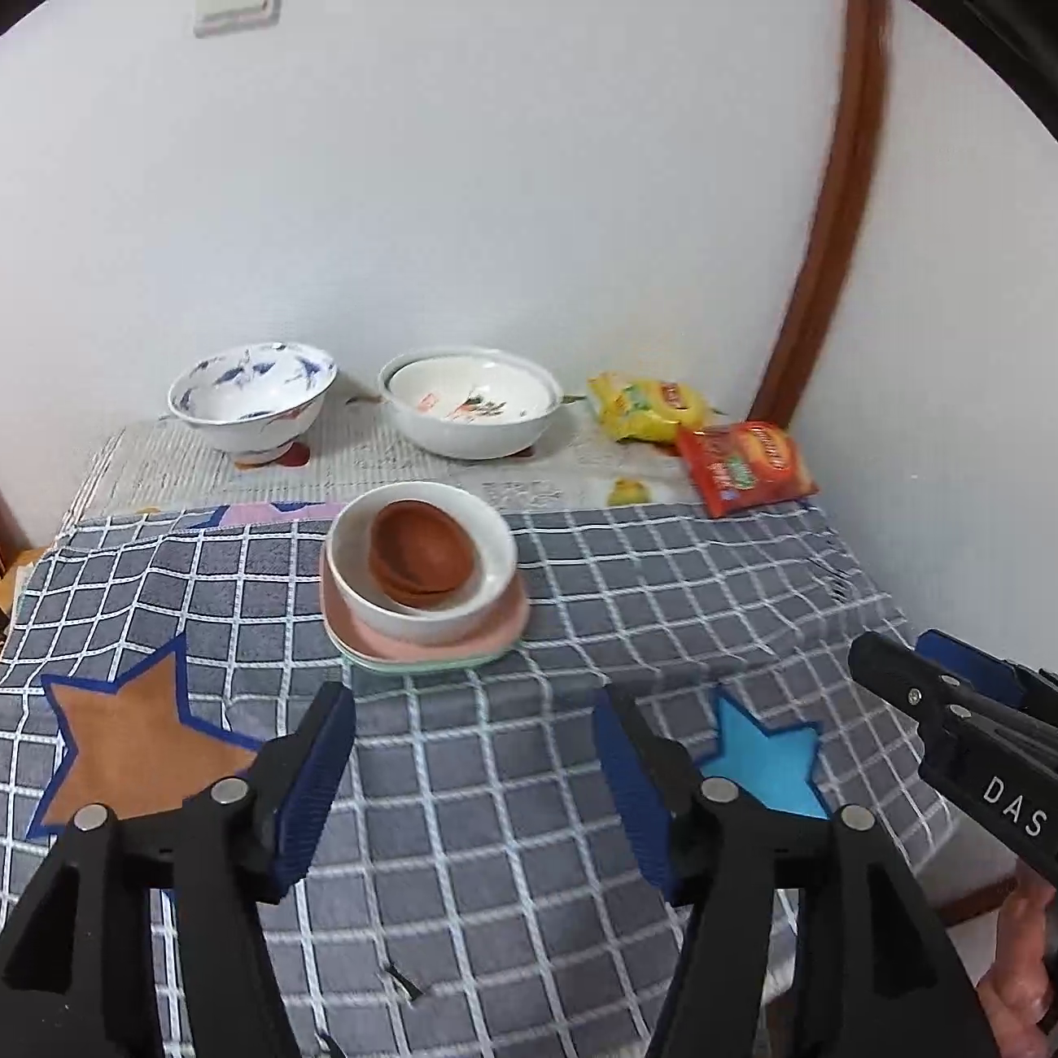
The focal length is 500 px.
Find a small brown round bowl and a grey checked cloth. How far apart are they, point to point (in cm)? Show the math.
Small brown round bowl: at (421, 553), depth ≈ 34.7 cm
Grey checked cloth: at (474, 861), depth ≈ 25.2 cm
Difference across the image ≈ 18.2 cm
Depth difference = 34.7 - 25.2 = 9.5 cm
Total distance = √(difference across the image² + depth difference²) = √(18.2² + 9.5²) = 20.5 cm
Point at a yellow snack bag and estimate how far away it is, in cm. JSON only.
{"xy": [646, 409], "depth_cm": 55.8}
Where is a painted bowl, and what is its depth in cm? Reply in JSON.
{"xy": [253, 398], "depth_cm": 52.1}
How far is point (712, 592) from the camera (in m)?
0.423
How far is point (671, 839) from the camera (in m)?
0.066
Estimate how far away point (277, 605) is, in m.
0.365
